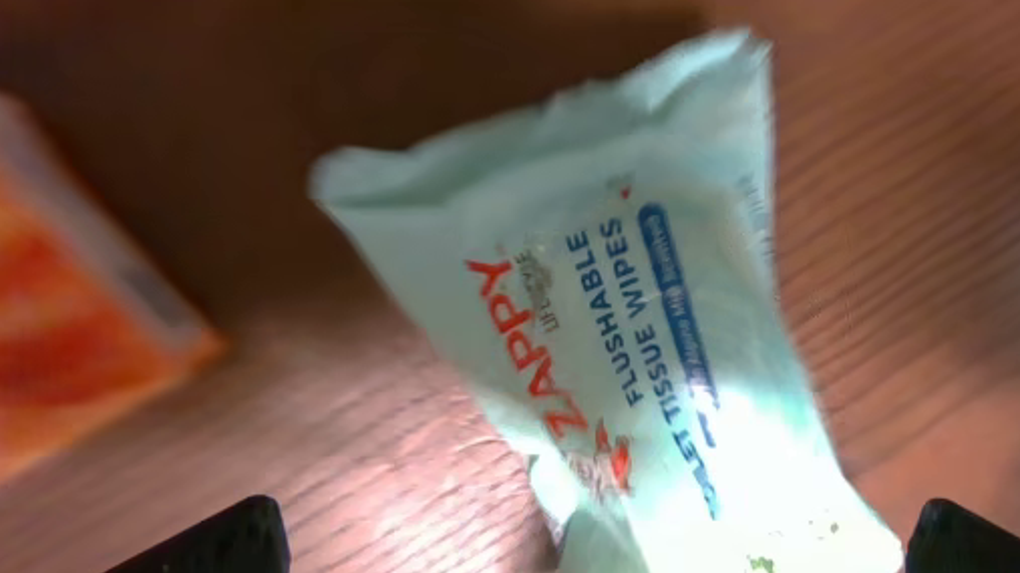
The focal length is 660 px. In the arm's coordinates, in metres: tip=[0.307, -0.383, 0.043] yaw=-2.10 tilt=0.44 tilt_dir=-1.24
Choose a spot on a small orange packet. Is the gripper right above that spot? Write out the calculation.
Small orange packet: pixel (75, 336)
Where the gripper would land: (524, 438)
Gap right in the picture ≈ -0.072 m
Gap up in the picture ≈ 0.028 m
Picture right, in the arm's axes = (cos(yaw), sin(yaw)) = (cos(-2.10), sin(-2.10)) = (-0.505, -0.863)
Picture up, in the arm's axes = (-sin(yaw), cos(yaw)) = (0.863, -0.505)
Move = gap right * picture right + gap up * picture up = -0.072 * (-0.505, -0.863) + 0.028 * (0.863, -0.505) = (0.061, 0.048) m
Target = tip + move = (0.307, -0.383) + (0.061, 0.048) = (0.368, -0.335) m
Length of the move = sqrt(0.061^2 + 0.048^2) = 0.078 m
Lined up (within 0.02 m)? 0.078 >= 0.02, so no
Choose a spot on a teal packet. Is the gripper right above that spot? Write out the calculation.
Teal packet: pixel (558, 234)
Where the gripper would land: (524, 438)
Gap right in the picture ≈ -0.002 m
Gap up in the picture ≈ 0.044 m
Picture right, in the arm's axes = (cos(yaw), sin(yaw)) = (cos(-2.10), sin(-2.10)) = (-0.505, -0.863)
Picture up, in the arm's axes = (-sin(yaw), cos(yaw)) = (0.863, -0.505)
Move = gap right * picture right + gap up * picture up = -0.002 * (-0.505, -0.863) + 0.044 * (0.863, -0.505) = (0.039, -0.020) m
Target = tip + move = (0.307, -0.383) + (0.039, -0.020) = (0.346, -0.403) m
Length of the move = sqrt(0.039^2 + (-0.020)^2) = 0.044 m
Lined up (within 0.02 m)? 0.044 >= 0.02, so no
